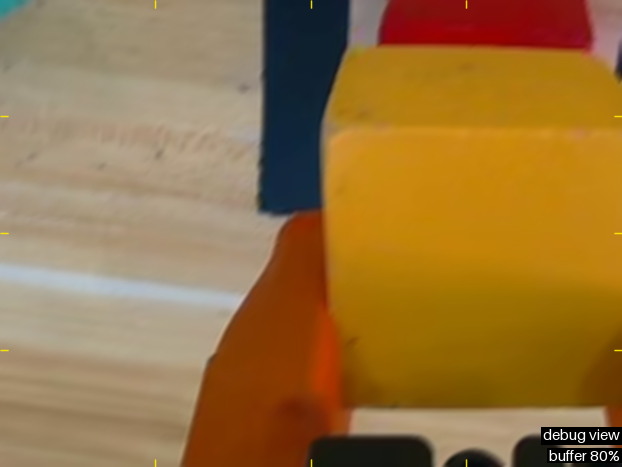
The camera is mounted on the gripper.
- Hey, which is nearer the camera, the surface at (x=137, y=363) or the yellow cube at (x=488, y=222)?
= yellow cube at (x=488, y=222)
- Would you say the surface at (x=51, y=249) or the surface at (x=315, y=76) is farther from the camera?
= surface at (x=51, y=249)
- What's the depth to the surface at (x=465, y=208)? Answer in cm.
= 11.3
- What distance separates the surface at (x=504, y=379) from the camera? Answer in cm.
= 12.2
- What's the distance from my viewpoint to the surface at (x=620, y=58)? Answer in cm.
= 19.4
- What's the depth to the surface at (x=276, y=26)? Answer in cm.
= 20.8
